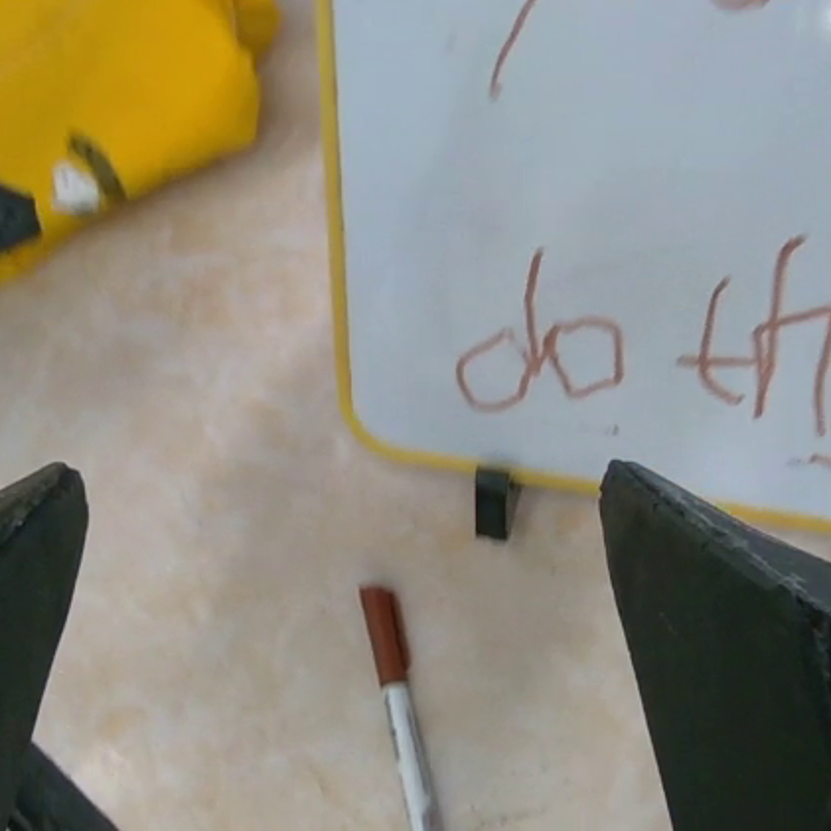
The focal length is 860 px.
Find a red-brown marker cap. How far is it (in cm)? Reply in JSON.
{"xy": [387, 638], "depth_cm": 34.6}
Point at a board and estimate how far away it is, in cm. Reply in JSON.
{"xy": [764, 135], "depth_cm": 25.5}
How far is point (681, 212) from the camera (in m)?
0.274
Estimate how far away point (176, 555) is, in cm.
39.7
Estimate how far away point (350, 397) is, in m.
0.353
